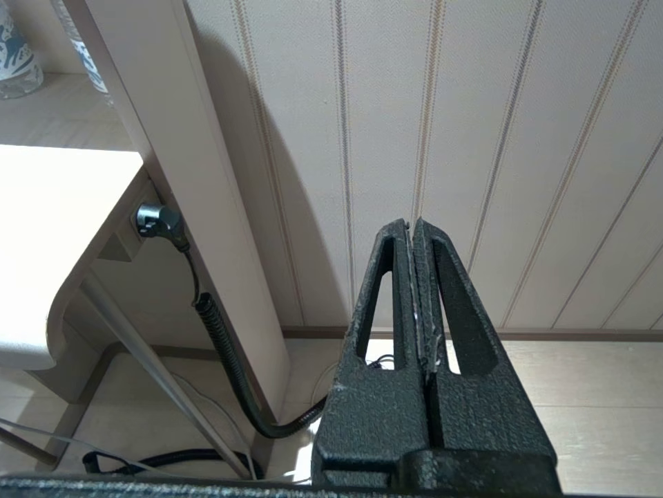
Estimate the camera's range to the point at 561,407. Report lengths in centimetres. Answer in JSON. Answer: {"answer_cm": 98.2}
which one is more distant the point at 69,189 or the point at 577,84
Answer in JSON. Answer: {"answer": "point at 577,84"}
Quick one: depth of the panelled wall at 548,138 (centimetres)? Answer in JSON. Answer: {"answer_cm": 62.0}
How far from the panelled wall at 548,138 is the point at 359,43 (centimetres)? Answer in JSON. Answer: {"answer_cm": 29.9}
